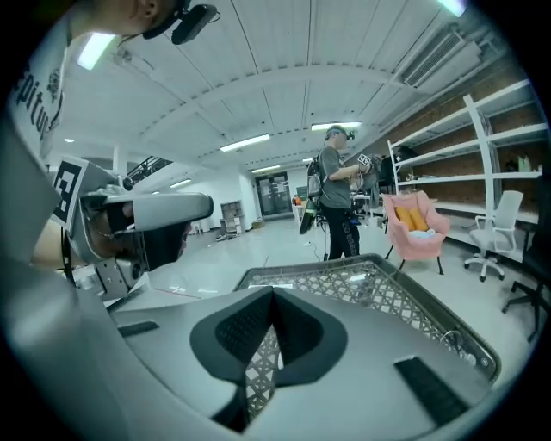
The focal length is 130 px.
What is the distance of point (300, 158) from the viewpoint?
4370 mm

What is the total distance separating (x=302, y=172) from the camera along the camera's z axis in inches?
176.27

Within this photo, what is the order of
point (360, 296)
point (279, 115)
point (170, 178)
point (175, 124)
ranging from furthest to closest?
1. point (170, 178)
2. point (279, 115)
3. point (175, 124)
4. point (360, 296)

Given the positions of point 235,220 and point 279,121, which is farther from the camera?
point 235,220

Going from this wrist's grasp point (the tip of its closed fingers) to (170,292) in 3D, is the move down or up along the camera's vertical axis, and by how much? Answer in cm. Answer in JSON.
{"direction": "down", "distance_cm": 94.0}

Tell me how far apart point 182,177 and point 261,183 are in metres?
3.06

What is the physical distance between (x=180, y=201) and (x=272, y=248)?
96.99 inches

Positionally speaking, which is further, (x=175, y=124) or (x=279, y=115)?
(x=279, y=115)

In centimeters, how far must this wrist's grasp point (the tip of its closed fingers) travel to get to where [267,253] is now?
226.4

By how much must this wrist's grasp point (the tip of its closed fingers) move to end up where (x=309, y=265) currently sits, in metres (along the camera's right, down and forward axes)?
(0.149, 0.145, 0.428)

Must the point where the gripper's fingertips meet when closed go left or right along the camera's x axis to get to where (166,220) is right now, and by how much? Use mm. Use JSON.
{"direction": "left", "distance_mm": 89}

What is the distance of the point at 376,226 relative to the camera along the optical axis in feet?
7.97

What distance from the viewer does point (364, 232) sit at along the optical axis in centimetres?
227.8

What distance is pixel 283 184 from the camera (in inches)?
182.69

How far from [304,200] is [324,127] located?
1753 mm

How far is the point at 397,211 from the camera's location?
3.903 feet

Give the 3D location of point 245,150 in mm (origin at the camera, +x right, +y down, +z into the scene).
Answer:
(-924, -2095, 3557)

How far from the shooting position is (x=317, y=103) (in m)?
1.97

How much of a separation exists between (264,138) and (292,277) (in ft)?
9.35

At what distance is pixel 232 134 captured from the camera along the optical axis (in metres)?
2.66

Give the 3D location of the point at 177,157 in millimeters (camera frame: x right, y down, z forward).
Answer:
(-2557, -1629, 2679)

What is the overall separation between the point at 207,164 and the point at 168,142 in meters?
1.78

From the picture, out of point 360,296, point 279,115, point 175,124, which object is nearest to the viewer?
point 360,296

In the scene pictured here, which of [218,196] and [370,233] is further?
[218,196]

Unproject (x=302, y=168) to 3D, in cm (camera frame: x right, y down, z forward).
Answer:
(94.4, -187.7, 446.5)

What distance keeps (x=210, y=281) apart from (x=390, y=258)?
2419mm

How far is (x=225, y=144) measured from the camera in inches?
117.22
